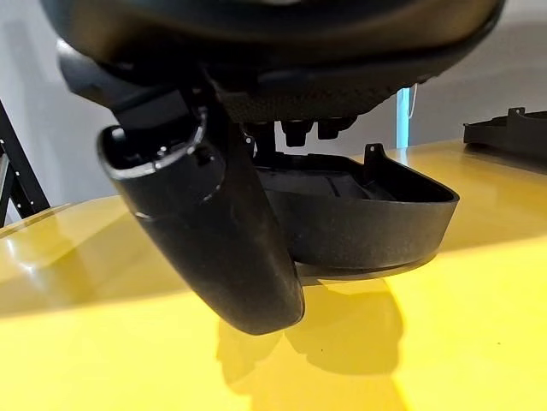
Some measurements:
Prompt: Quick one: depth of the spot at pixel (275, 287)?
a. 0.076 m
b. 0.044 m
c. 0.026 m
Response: a

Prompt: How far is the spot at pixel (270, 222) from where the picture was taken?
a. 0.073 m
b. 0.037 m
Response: a

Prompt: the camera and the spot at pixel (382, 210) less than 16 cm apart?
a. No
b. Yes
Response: b

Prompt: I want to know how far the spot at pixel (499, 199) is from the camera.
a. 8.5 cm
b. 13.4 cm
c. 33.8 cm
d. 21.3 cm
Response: d

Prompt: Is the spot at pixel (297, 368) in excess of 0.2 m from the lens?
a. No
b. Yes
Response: a

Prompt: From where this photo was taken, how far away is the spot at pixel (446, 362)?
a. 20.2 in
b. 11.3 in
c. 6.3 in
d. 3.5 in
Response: d

